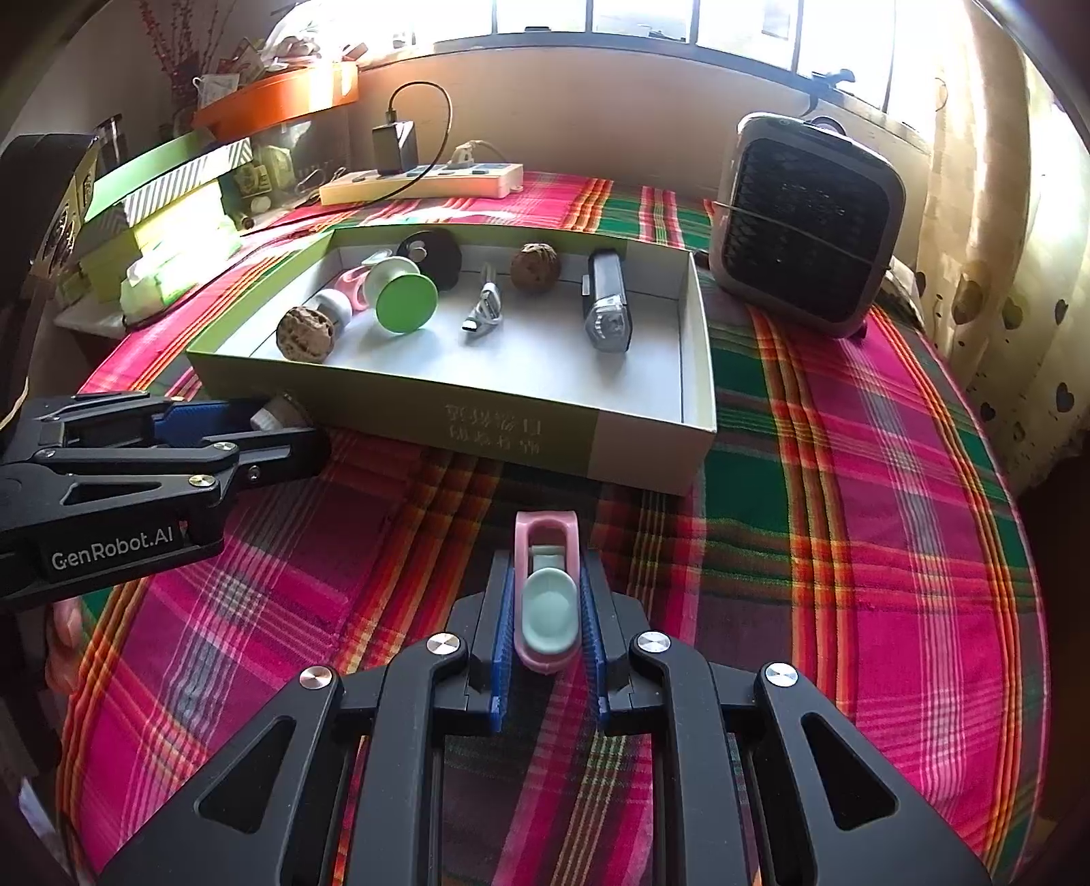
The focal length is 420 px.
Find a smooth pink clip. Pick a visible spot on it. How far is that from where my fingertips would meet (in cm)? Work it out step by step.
Where the fingertips would meet: pixel (545, 573), depth ≈ 12.9 cm
Smooth pink clip: pixel (546, 619), depth ≈ 9.8 cm
Forward = object depth − fingertip depth = 9.8 − 12.9 = -3.1 cm
Right of the fingertips ≈ 0.0 cm
Down from the fingertips ≈ 0.3 cm
Distance = √(forward² + right² + down²) = √((-3.1)² + 0.0² + 0.3²) = 3.1 cm
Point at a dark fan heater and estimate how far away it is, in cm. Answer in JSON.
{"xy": [808, 207], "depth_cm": 17.0}
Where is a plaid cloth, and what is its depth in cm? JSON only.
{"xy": [845, 533], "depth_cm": 13.5}
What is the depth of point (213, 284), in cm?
27.8
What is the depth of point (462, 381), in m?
0.182
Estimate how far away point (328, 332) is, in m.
0.184
